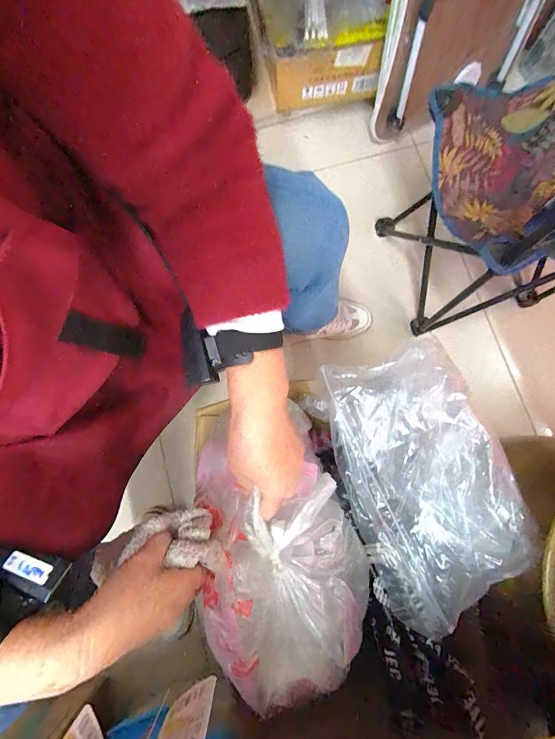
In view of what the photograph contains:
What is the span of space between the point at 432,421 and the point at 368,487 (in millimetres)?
116

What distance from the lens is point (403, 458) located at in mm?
426

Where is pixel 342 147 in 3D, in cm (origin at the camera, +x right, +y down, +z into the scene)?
(17.1, -58.6, 88.5)

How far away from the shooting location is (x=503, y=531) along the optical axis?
37.9cm

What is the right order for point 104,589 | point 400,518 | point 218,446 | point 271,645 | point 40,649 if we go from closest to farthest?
point 40,649
point 104,589
point 271,645
point 400,518
point 218,446

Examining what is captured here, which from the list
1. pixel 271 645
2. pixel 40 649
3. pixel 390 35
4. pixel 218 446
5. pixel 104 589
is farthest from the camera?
pixel 390 35

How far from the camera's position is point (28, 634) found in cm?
23.8

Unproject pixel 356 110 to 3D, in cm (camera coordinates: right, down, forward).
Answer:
(19.6, -64.4, 83.1)

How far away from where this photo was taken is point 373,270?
32.36 inches

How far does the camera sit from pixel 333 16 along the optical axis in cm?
85.4

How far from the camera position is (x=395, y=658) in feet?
1.324

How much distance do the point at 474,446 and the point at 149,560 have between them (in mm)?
380

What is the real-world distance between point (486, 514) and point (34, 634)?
0.440 metres

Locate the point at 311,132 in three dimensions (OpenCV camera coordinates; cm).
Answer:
(8.9, -62.0, 87.4)

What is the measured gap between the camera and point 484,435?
417mm

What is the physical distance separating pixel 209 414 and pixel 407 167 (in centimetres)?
82.7

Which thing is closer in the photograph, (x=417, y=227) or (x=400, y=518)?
(x=400, y=518)

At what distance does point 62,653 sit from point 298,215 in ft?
1.365

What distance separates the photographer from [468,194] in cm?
55.9

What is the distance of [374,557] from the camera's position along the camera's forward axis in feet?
1.421

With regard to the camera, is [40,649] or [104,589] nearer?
[40,649]

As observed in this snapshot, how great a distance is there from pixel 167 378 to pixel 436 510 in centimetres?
43.4

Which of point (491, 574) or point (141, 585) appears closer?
point (141, 585)
